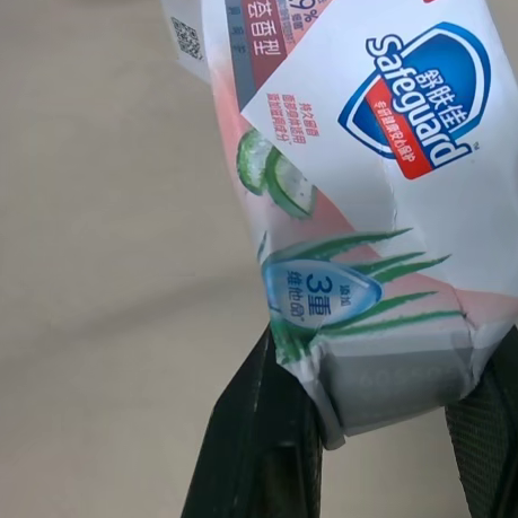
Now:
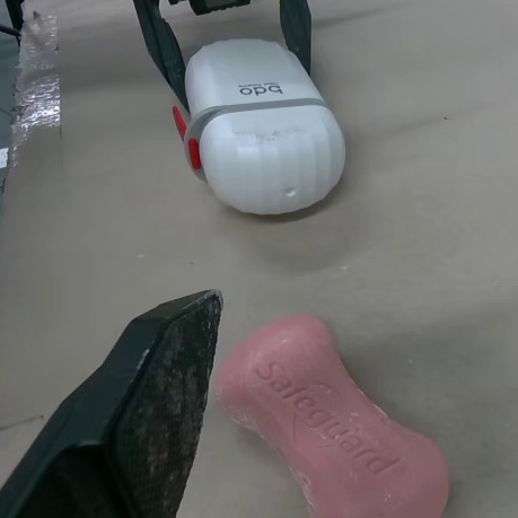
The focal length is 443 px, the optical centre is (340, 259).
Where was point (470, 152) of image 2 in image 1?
out of view
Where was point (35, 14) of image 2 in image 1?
out of view
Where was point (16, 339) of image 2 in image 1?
out of view
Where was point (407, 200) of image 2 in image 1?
out of view
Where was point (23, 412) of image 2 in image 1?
out of view
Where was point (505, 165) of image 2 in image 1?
out of view
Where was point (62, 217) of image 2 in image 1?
out of view
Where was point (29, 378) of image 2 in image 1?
out of view
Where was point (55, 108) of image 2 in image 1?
out of view
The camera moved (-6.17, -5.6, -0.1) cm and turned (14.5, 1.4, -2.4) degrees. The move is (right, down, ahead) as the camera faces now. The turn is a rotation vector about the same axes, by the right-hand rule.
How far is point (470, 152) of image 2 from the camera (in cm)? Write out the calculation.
Same point in image 1: out of view, so can't triangulate
Depth ≈ 23.5 cm
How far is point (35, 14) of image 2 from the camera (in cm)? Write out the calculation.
Same point in image 1: out of view, so can't triangulate
Depth ≈ 33.0 cm
